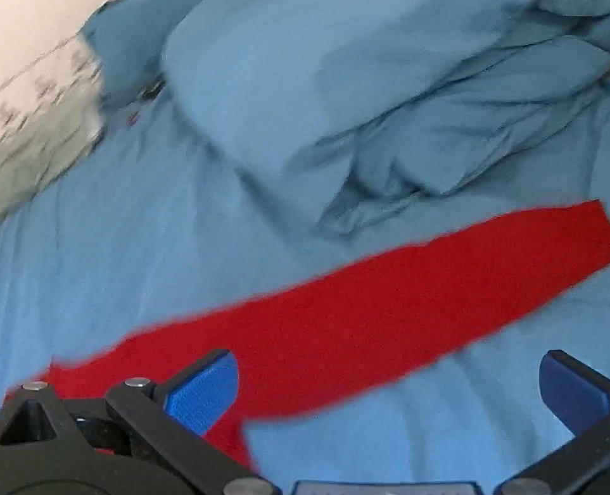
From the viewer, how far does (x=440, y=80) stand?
410mm

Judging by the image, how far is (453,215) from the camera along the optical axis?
1.389 ft

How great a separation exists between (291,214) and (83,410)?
468 millimetres

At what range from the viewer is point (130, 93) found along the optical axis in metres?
1.278

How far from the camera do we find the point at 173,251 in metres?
0.622

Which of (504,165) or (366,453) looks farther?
(504,165)

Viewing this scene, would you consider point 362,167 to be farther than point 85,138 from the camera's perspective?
No

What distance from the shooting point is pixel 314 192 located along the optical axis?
46.8 cm

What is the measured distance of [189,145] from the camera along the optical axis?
889 mm

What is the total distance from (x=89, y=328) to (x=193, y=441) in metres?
0.572

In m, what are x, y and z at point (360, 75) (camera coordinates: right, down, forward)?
(0.048, -0.162, 0.419)

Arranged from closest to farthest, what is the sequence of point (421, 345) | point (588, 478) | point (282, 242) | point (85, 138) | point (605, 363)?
point (588, 478), point (605, 363), point (421, 345), point (282, 242), point (85, 138)

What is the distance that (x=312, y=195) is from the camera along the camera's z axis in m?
0.473

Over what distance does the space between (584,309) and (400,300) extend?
0.498ft

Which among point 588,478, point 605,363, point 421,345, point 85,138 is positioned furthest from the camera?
point 85,138

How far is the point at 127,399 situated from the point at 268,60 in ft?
1.735

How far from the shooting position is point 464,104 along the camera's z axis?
41.1 centimetres

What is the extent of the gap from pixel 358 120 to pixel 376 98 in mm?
28

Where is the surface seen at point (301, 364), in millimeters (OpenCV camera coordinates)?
(-4, 96, 381)

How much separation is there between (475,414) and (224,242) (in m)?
0.377

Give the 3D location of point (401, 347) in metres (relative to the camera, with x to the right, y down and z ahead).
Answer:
(0.075, 0.078, 0.357)

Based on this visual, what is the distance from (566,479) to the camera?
0.178 feet
